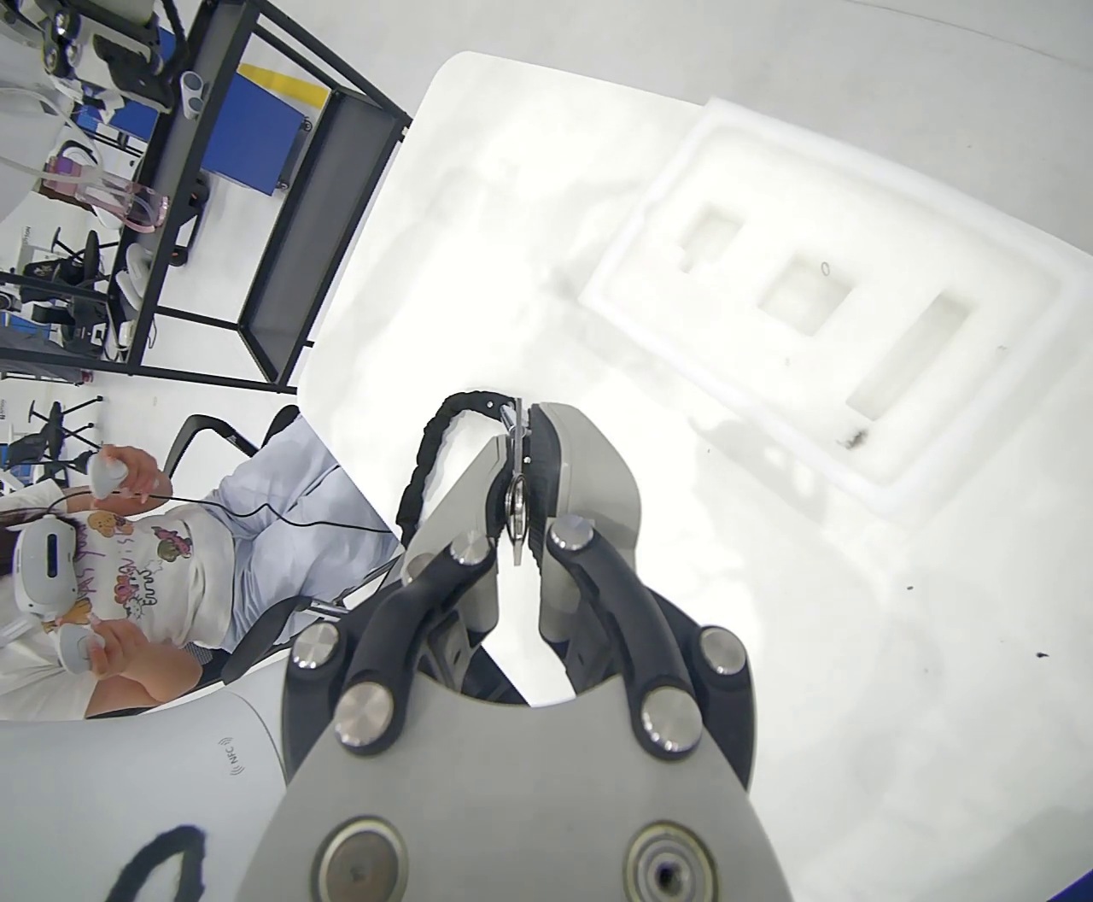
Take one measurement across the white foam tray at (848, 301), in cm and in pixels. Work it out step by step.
Real span ≈ 21.0 cm
Edges: (745, 418), (918, 175)
Apparent span = sqrt((918 - 745)^2 + (418 - 175)^2) = 298 px
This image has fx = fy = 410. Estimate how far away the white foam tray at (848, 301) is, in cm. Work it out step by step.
Depth = focal length * real span / apparent span = 410 * 21.0 / 298 = 28.9 cm
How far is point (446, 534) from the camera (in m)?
0.094
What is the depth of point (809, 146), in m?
0.296
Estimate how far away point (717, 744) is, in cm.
6.1
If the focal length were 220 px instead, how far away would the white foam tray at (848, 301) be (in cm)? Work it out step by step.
Depth = focal length * real span / apparent span = 220 * 21.0 / 298 = 15.5 cm
